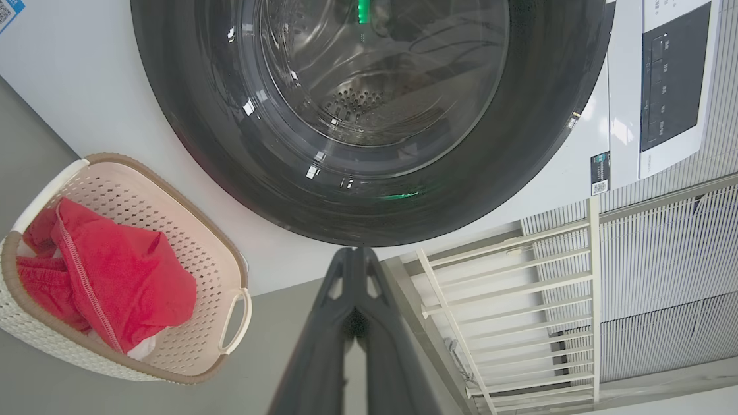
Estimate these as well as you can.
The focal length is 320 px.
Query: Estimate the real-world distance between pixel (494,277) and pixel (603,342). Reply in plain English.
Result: The segment joining pixel (494,277) and pixel (603,342) has a length of 0.95 m.
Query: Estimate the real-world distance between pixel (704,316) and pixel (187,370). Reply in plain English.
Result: The segment joining pixel (704,316) and pixel (187,370) has a length of 2.69 m.
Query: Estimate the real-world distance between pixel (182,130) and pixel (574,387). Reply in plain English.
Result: The segment joining pixel (182,130) and pixel (574,387) has a length of 2.84 m.
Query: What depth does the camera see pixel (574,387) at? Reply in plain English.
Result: In this image, the depth of pixel (574,387) is roughly 2.22 m.
